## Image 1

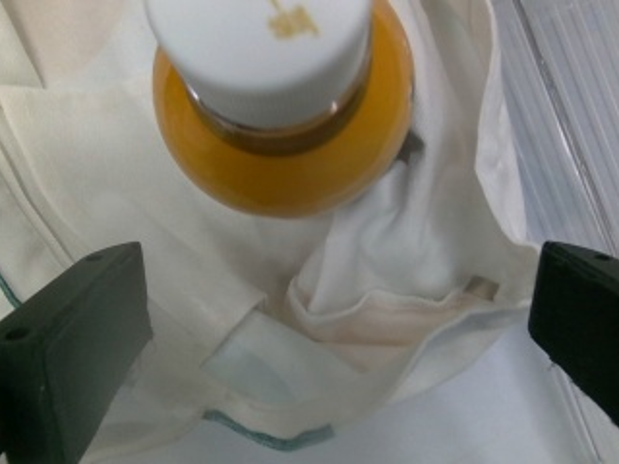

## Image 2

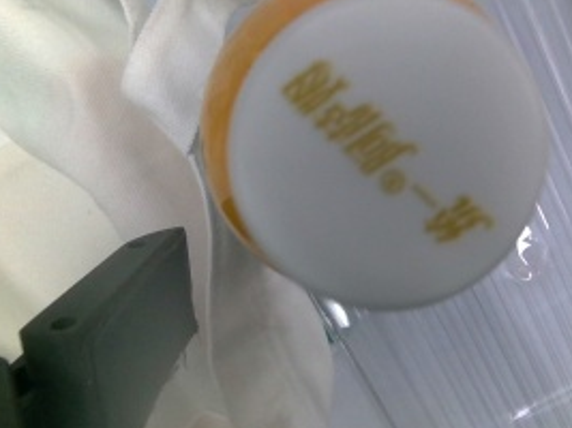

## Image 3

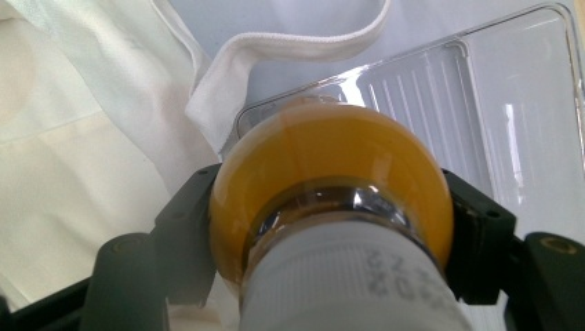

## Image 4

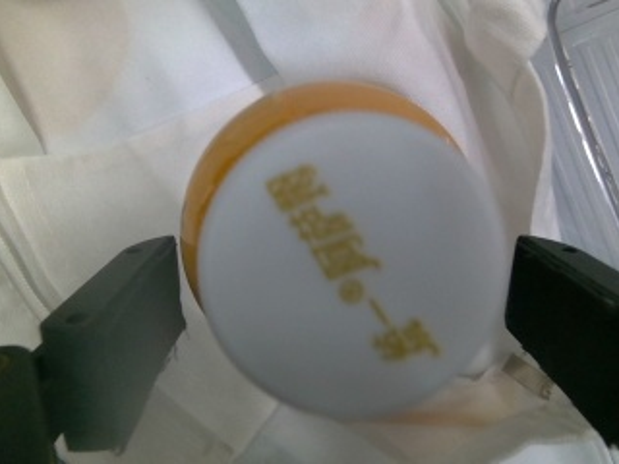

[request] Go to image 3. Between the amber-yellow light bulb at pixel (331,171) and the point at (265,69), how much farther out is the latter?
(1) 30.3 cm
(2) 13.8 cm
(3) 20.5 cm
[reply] (2) 13.8 cm
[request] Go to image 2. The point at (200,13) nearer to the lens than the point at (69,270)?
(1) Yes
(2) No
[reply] (1) Yes
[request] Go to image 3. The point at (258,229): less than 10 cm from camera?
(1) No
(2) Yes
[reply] (2) Yes
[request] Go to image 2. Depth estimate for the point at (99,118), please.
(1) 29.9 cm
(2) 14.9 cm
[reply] (2) 14.9 cm
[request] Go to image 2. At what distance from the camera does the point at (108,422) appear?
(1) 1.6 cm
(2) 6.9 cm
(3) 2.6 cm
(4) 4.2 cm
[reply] (2) 6.9 cm
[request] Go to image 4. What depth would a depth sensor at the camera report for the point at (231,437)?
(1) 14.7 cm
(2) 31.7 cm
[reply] (1) 14.7 cm
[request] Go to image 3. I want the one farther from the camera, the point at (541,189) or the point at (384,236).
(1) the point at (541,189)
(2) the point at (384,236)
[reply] (1) the point at (541,189)
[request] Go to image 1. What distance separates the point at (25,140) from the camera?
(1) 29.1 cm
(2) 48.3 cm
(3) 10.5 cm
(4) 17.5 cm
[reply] (4) 17.5 cm
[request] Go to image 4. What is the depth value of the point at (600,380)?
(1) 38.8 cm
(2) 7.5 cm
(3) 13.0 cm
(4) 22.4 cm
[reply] (2) 7.5 cm
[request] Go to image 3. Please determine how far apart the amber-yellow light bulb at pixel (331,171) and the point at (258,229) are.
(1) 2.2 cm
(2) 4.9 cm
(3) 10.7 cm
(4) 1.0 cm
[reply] (1) 2.2 cm
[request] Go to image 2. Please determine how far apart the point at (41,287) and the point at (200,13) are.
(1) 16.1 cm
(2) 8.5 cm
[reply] (1) 16.1 cm
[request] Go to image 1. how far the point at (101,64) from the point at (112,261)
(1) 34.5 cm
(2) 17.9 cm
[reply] (2) 17.9 cm
